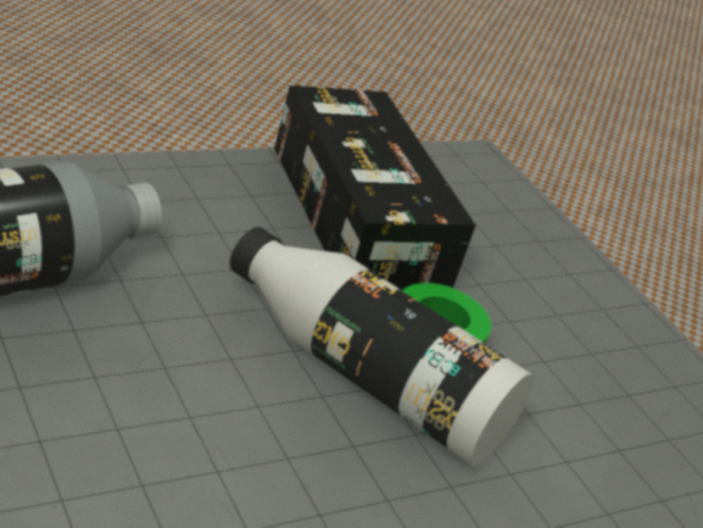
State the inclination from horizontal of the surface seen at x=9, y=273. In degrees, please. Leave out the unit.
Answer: 87
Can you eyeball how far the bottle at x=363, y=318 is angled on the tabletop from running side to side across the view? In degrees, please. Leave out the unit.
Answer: 37
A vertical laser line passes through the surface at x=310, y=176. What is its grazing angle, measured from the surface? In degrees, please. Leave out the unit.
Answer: 0
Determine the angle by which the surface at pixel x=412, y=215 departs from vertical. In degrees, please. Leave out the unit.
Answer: 90
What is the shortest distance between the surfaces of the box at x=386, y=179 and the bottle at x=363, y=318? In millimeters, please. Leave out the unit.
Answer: 25
